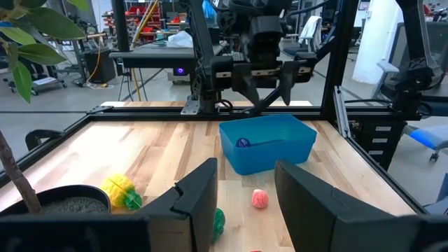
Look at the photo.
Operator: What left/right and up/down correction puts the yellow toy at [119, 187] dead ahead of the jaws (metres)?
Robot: 0.209m left, then 0.192m down
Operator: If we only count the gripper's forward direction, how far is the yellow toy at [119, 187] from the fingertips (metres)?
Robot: approx. 0.258m
